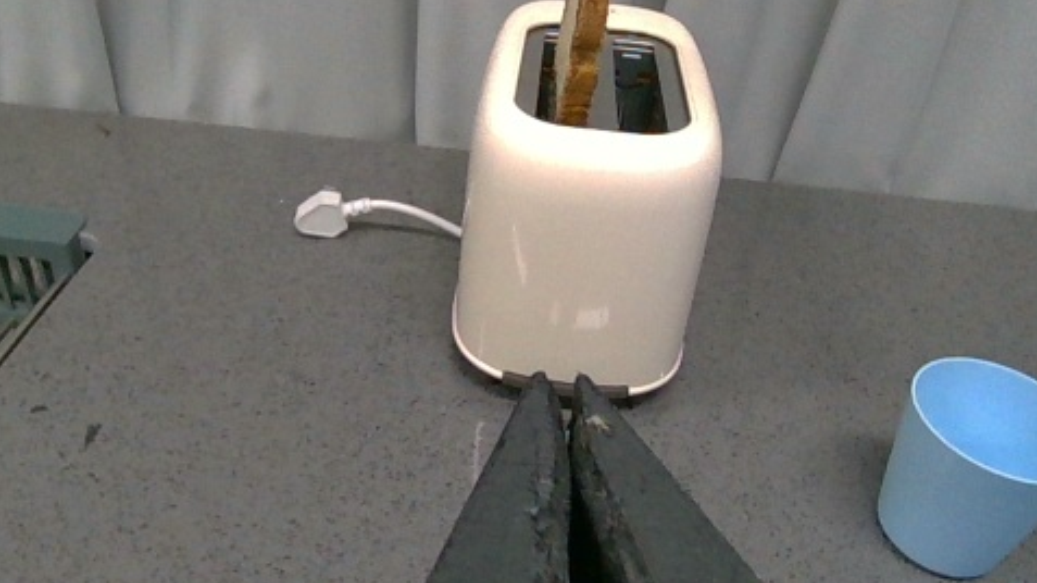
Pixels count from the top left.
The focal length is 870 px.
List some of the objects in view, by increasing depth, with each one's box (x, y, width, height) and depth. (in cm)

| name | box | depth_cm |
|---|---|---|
| white toaster | [452, 0, 270, 396] | 43.5 |
| white power plug | [293, 187, 168, 52] | 62.3 |

